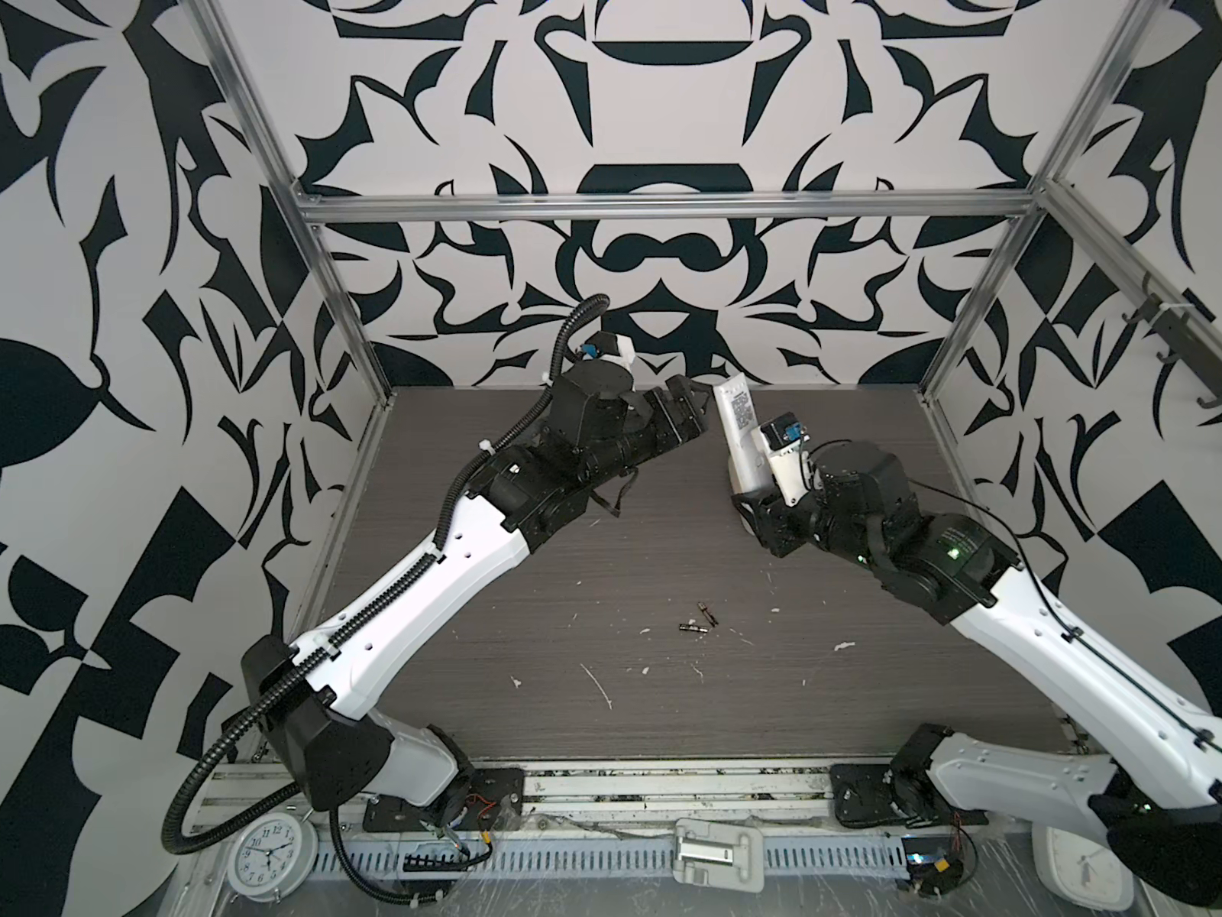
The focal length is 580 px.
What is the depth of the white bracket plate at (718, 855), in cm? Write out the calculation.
Physical span ~ 11.2 cm
Opposite edges: (673, 855), (764, 855)
Span in pixels = 764 - 673 = 91 px
Depth = focal length * physical span / span in pixels = 580 * 11.2 / 91 = 71.4 cm
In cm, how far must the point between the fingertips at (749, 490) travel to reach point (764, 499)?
9.1
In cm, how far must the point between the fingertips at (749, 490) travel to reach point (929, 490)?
20.0
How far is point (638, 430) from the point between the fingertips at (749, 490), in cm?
20.2
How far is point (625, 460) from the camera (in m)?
0.571
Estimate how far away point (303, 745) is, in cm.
38.4
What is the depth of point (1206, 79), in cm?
68.4
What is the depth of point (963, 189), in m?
0.948
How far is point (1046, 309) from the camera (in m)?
0.937
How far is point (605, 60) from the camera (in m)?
0.806
